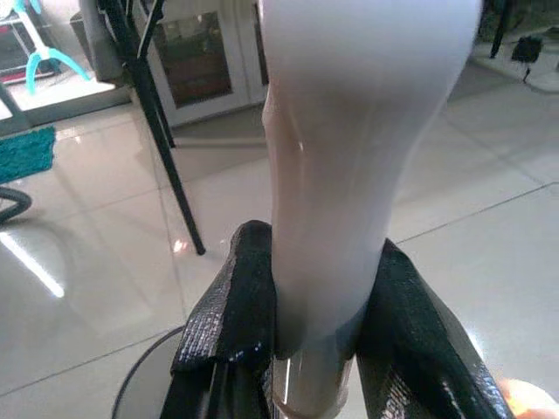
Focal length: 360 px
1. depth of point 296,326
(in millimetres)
68 mm.
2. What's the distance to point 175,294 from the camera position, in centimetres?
86.9 cm.
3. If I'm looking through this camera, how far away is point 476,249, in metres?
0.857 m.
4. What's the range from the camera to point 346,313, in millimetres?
65 mm.
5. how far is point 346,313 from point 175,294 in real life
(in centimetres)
86.9 cm.
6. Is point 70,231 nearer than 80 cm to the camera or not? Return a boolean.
False
